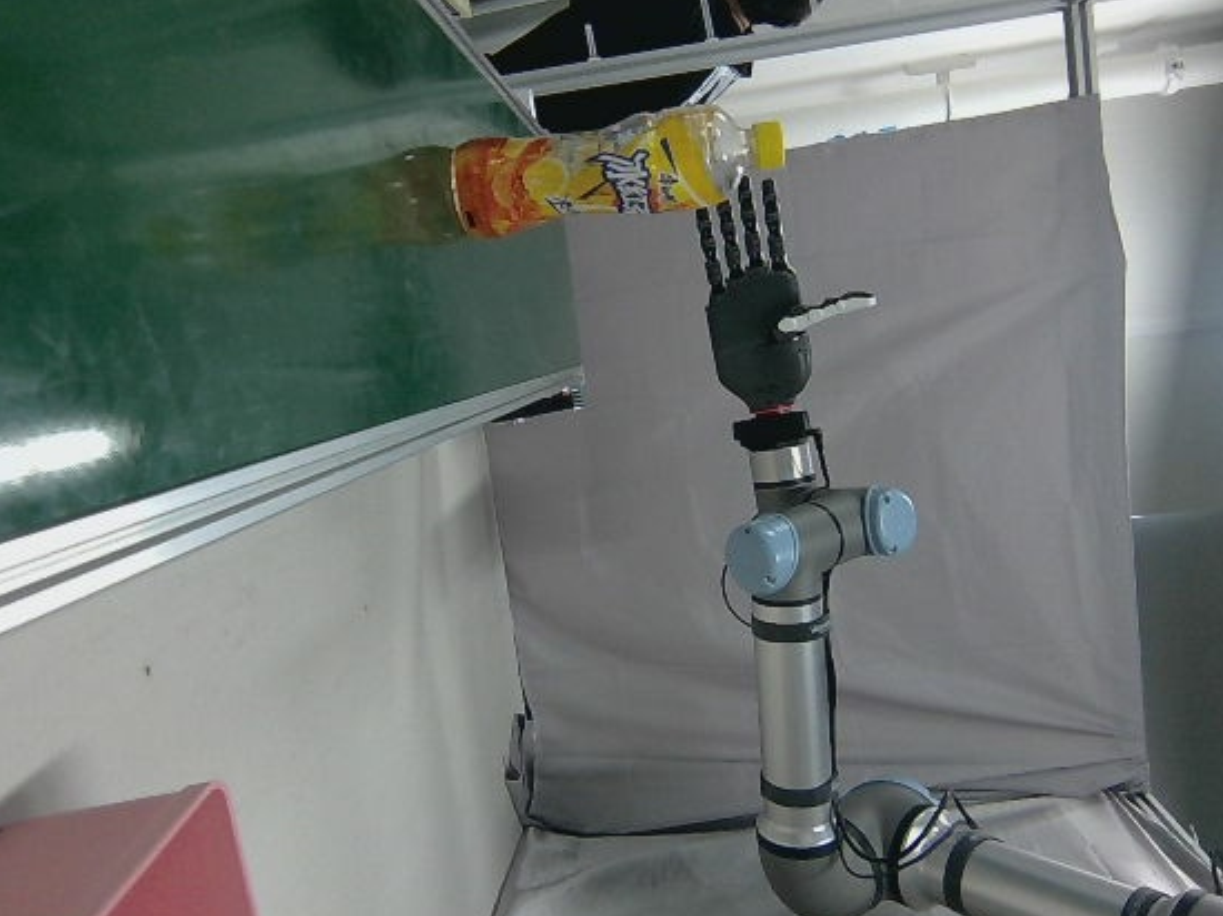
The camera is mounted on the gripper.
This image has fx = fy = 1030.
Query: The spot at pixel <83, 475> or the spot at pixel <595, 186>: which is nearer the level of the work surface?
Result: The spot at pixel <83, 475> is lower.
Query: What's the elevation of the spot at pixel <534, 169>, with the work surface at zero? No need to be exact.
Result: Its height is 2 inches.
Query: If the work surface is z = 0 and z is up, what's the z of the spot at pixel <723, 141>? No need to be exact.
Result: Its height is 7 inches.
